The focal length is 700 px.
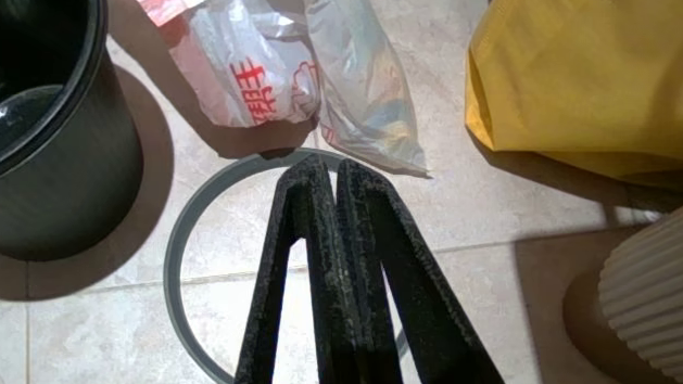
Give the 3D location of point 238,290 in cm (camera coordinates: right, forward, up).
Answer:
(-10.4, 67.3, -9.6)

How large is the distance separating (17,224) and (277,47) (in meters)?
0.263

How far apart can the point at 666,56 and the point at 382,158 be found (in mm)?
275

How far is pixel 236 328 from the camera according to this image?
2.166 ft

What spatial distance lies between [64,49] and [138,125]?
0.108 m

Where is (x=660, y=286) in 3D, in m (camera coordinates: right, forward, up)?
(0.224, 0.507, -0.068)

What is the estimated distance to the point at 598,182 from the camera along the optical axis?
0.734 m

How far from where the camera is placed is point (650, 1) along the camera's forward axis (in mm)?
502

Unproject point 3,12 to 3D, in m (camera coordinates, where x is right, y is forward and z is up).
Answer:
(-0.310, 0.610, 0.165)

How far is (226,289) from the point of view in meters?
0.671

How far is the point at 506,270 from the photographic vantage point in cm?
69.7

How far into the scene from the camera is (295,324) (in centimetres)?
65.8

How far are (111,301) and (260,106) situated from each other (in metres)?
0.245

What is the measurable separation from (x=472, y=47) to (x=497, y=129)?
0.101m

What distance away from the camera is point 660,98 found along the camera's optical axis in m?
0.548

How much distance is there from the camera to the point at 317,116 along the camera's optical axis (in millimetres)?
727

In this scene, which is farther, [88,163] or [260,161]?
[260,161]

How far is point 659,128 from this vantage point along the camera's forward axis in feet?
1.861

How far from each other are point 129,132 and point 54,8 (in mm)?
128

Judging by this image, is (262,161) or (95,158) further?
(262,161)
